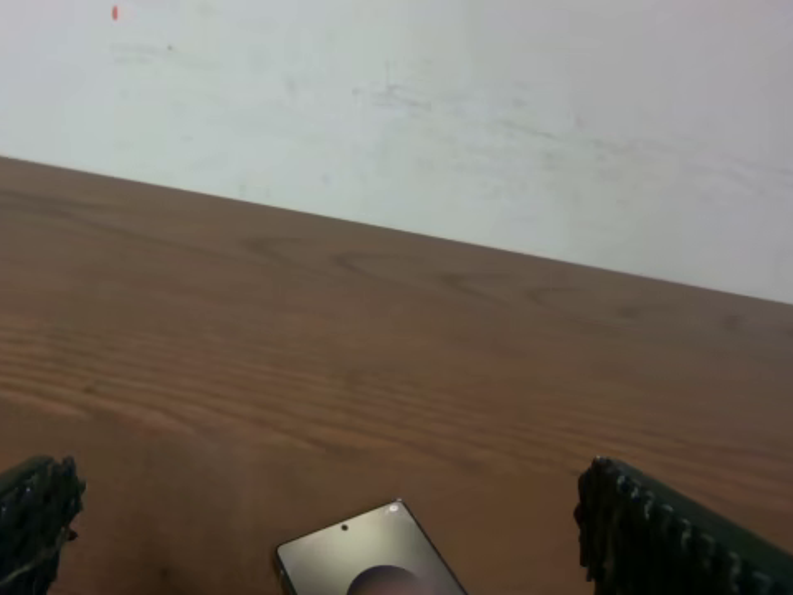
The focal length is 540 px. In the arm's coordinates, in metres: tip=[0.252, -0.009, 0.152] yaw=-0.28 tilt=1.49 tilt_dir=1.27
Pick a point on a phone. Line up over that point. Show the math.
Phone: at (370, 556)
Where the gripper would land: below the picture
Error right in the picture: about 0.055 m
Error up in the picture: about 0.095 m
Picture right, in the arm's axes = (cos(yaw), sin(yaw)) = (cos(-0.28), sin(-0.28)) = (0.961, -0.276)
Picture up, in the arm's axes = (-sin(yaw), cos(yaw)) = (0.276, 0.961)
Move = error right * picture right + error up * picture up = 0.055 * (0.961, -0.276) + 0.095 * (0.276, 0.961) = (0.079, 0.076) m
New position = tip + move = (0.252, -0.009) + (0.079, 0.076) = (0.331, 0.067) m
Length of the move = sqrt(0.079^2 + 0.076^2) = 0.110 m
Already lined up (within 0.02 m)? 0.110 >= 0.02, so no
